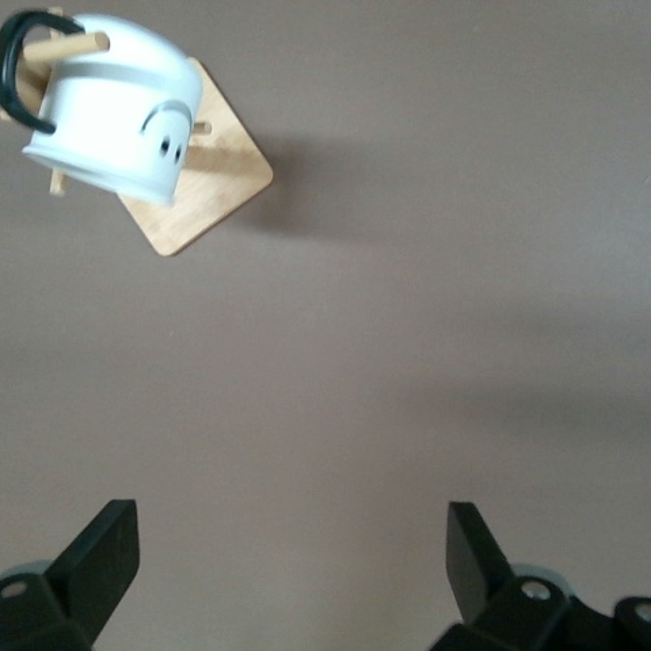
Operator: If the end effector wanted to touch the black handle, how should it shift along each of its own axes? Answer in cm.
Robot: left by 16 / up by 20 / forward by 13
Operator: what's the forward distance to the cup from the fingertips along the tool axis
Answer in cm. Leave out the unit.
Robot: 15
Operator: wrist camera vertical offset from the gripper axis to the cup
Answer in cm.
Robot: up by 17
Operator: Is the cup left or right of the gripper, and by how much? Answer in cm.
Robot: left by 11
